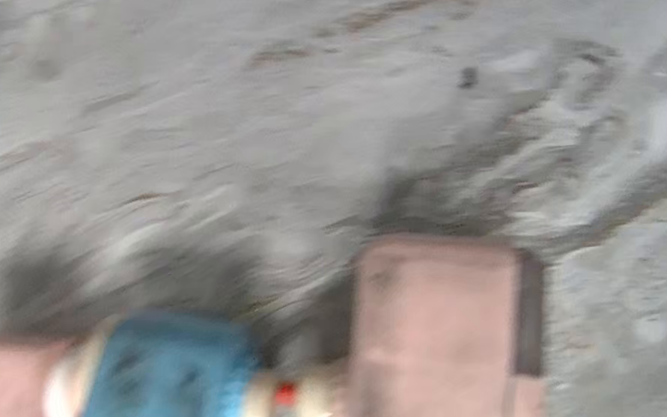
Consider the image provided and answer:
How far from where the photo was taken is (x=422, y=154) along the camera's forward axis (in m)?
0.242

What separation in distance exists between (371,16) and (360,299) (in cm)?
14.1

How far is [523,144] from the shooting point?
0.781 feet

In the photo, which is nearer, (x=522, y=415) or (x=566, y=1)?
(x=522, y=415)

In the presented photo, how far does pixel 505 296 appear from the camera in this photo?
0.570 ft

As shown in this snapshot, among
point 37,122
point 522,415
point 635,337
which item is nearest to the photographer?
point 522,415

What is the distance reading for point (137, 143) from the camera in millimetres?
261

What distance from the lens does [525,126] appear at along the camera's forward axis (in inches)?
9.44

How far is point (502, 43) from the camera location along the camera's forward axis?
24.8 cm

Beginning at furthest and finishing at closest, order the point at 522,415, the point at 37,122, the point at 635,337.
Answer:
1. the point at 37,122
2. the point at 635,337
3. the point at 522,415

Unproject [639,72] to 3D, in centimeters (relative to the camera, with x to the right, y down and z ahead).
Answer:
(12.3, -5.1, 23.9)

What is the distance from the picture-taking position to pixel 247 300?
0.237 metres

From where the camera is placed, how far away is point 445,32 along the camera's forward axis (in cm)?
25.3

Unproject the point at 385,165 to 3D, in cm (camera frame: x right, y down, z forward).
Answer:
(2.2, -1.8, 24.2)

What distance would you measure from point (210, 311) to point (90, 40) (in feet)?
0.552

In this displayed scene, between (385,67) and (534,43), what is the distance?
0.209 feet

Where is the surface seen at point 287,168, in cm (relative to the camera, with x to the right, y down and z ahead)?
(-2.5, -1.7, 24.7)

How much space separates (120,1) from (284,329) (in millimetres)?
202

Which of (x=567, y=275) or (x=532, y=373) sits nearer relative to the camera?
(x=532, y=373)

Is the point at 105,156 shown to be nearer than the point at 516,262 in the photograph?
No

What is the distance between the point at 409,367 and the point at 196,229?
128mm

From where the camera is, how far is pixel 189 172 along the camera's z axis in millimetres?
253

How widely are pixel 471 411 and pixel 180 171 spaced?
0.171 m
